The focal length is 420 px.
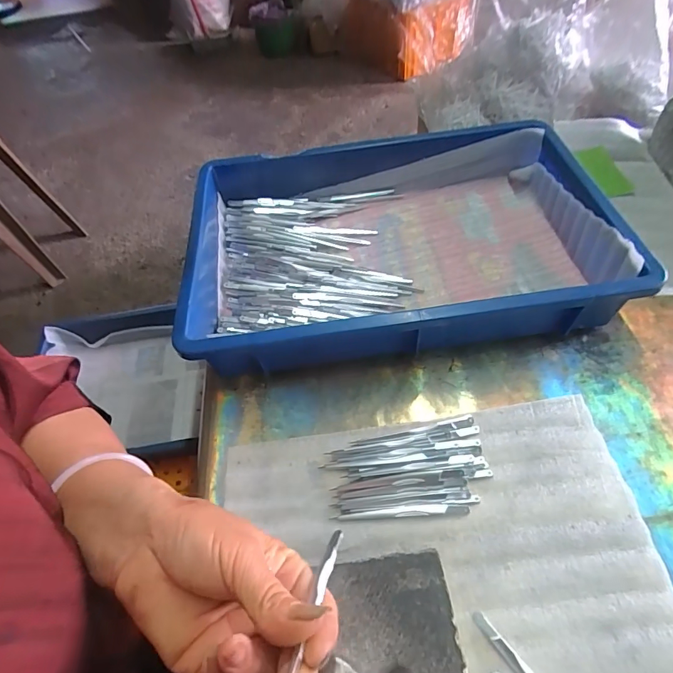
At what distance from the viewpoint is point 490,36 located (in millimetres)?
966

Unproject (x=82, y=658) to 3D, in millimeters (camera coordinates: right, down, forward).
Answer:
(-126, 160, 208)

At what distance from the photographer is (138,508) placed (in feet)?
0.766

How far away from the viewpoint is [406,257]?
49.8cm

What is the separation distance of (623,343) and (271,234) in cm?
39.9

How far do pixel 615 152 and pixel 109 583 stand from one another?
0.723 metres

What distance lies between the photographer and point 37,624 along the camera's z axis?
7.60 inches

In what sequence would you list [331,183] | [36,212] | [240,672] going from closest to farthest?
1. [240,672]
2. [331,183]
3. [36,212]

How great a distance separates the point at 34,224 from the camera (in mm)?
1630

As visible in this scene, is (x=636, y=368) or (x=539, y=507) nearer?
(x=539, y=507)

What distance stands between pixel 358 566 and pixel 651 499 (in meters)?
0.241

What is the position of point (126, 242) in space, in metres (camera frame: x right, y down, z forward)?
(-0.725, -0.322, 1.465)

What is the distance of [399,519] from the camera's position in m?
0.330

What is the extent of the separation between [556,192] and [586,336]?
0.180 metres

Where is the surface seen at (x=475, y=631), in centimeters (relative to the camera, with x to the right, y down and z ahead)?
(9.5, 20.2, 28.3)

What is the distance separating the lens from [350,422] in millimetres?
387

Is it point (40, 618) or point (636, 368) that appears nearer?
point (40, 618)

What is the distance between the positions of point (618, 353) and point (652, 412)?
0.064 m

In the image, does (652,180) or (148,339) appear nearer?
(652,180)

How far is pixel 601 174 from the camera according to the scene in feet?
1.808

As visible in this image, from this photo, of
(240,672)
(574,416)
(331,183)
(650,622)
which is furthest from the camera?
(331,183)

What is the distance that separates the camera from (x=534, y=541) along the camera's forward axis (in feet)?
1.017

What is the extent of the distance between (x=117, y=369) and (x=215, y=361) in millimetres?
517
